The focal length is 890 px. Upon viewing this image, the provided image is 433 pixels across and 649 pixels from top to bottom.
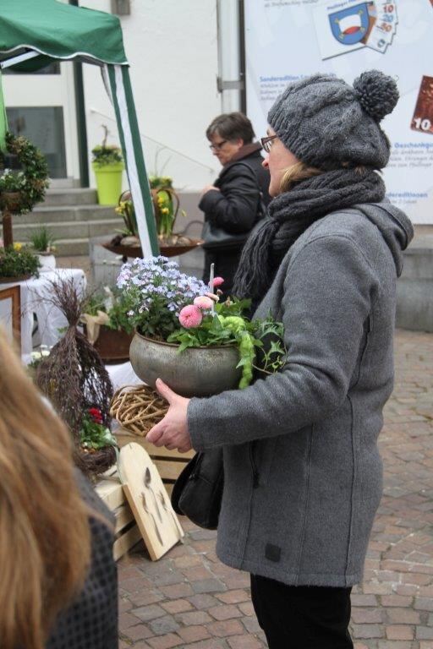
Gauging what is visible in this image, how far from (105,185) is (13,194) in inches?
255

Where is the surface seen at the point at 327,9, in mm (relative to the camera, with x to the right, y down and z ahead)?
(935, -2649, 7523)

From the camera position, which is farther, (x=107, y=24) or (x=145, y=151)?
(x=145, y=151)

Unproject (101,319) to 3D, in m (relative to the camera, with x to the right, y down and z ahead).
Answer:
(-0.63, -0.03, 4.89)

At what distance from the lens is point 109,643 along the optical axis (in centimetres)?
117

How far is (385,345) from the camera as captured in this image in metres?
2.01

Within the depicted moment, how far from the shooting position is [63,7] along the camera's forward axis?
5.75 meters

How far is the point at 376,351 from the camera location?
6.53 ft

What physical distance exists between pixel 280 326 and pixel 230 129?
12.4ft

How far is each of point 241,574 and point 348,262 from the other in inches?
88.5

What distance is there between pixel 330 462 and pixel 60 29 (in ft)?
13.7

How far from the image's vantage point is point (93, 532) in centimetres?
114

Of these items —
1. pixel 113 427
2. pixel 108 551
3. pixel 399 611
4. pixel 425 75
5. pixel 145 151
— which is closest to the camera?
pixel 108 551

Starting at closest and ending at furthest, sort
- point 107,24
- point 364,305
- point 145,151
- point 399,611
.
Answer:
point 364,305 < point 399,611 < point 107,24 < point 145,151

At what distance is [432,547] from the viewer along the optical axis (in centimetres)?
396

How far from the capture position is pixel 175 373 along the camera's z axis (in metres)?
1.99

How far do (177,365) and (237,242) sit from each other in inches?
137

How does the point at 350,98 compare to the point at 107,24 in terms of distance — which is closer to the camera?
the point at 350,98

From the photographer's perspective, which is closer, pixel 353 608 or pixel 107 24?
pixel 353 608

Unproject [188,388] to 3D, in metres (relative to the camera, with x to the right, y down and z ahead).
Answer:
(-0.06, 0.14, 1.99)

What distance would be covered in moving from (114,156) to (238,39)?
5117mm

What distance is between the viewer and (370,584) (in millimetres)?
3635

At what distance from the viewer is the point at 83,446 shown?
3799 millimetres
